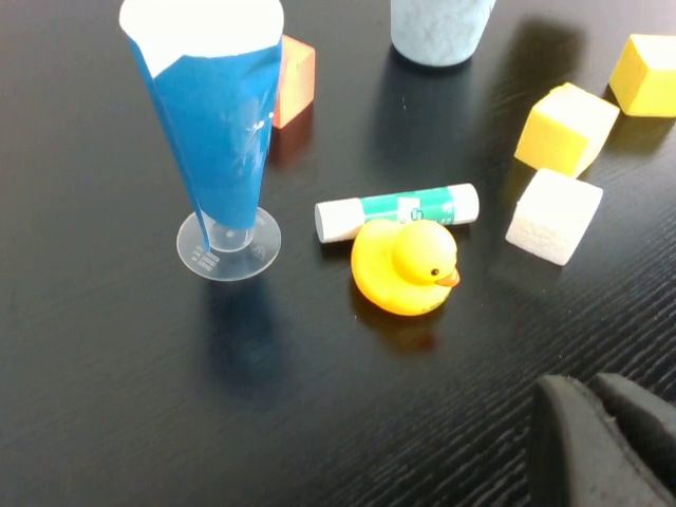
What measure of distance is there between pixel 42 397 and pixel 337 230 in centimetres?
15.2

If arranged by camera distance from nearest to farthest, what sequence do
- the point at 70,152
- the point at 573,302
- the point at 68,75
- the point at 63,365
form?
1. the point at 63,365
2. the point at 573,302
3. the point at 70,152
4. the point at 68,75

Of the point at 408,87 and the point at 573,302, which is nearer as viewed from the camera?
the point at 573,302

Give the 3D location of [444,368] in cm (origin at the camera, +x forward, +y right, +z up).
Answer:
(29.1, 4.7, -4.9)

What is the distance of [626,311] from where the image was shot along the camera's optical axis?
318 mm

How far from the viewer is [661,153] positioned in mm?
401

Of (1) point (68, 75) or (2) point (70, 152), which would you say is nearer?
(2) point (70, 152)

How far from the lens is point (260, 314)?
30.5 cm

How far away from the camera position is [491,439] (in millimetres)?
269

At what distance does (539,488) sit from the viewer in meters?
0.109

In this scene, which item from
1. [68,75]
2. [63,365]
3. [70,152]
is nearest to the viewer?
[63,365]

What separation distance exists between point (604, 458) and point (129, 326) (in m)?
0.250

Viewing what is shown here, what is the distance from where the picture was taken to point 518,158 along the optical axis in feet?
1.279

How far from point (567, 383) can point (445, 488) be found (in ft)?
0.531

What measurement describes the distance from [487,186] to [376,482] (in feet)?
0.621

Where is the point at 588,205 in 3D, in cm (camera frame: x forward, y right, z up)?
(31.7, 12.2, 2.7)

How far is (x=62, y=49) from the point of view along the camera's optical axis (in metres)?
0.439

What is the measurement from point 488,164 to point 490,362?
0.460 feet

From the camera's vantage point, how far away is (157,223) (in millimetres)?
339

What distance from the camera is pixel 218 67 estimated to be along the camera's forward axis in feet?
0.702

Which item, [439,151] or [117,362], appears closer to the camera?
[117,362]

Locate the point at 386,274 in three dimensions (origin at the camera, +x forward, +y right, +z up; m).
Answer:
(0.297, 0.021, -0.007)

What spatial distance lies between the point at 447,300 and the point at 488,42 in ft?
0.806
